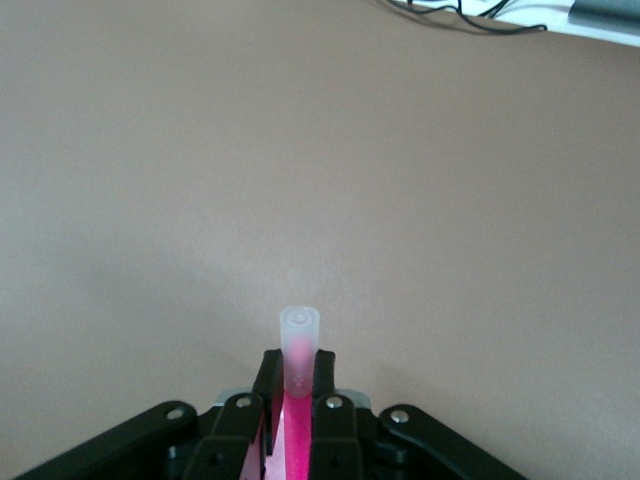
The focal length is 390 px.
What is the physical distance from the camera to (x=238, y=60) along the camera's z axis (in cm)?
40.0

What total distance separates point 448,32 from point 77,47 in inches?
16.64

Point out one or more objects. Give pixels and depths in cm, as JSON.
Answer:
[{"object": "pink marker", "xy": [299, 405], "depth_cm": 15.7}]

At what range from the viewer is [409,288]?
0.972 feet

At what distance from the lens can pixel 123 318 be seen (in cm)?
33.9

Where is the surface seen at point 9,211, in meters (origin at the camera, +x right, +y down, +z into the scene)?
(-0.328, -0.034, 0.402)

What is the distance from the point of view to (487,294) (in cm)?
28.4

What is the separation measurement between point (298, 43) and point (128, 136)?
7.84 inches

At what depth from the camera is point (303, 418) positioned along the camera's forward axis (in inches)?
6.26

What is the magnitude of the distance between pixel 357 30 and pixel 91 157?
301 mm

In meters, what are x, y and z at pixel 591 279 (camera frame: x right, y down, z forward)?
(0.190, 0.025, 0.272)

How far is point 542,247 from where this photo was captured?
0.936ft

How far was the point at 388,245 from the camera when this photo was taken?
309 millimetres

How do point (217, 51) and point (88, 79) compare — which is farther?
point (88, 79)

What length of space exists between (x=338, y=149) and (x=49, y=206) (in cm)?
30.1

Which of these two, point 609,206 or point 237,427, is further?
point 609,206

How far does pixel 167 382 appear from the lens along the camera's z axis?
314 millimetres

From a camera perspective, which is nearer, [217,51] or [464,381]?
[464,381]
